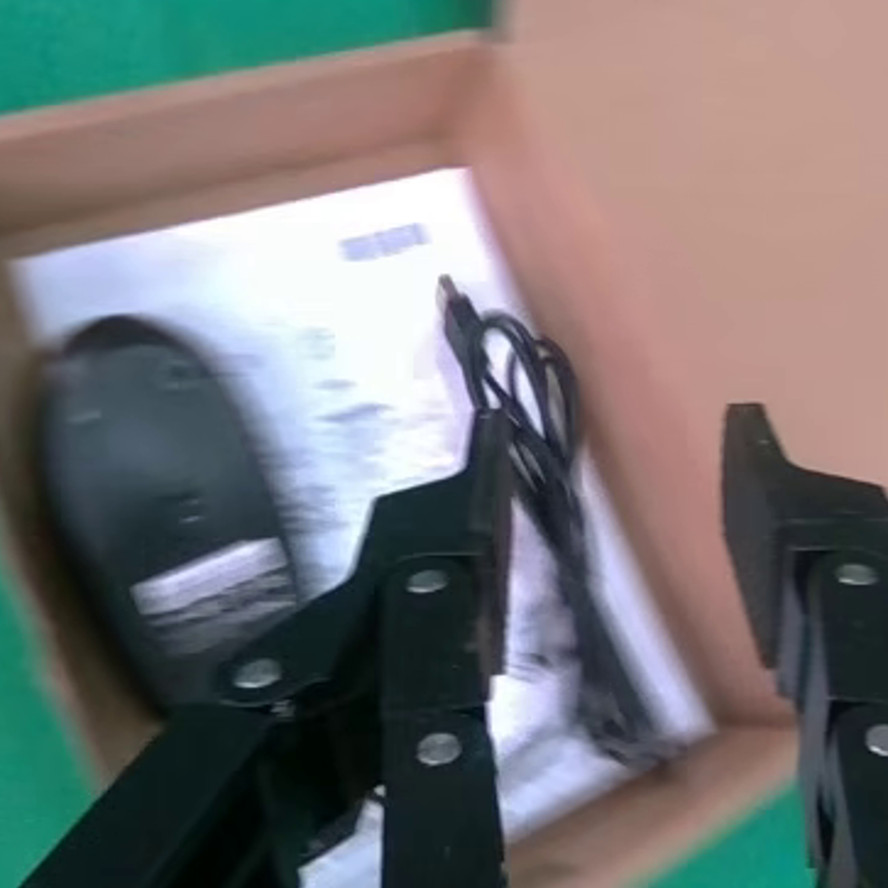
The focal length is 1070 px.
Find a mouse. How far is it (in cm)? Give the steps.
Pixel: (162, 505)
Opposite edges: (64, 543), (266, 469)
Apparent size = √((266 - 64)² + (543 - 469)²) = 215 px
Physical size ≈ 5.5 cm
Distance from the camera = focal length × physical size / apparent size = 1070 × 5.5 / 215 = 27.4 cm
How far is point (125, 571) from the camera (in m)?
0.277
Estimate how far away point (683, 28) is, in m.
0.335
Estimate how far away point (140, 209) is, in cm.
32.0
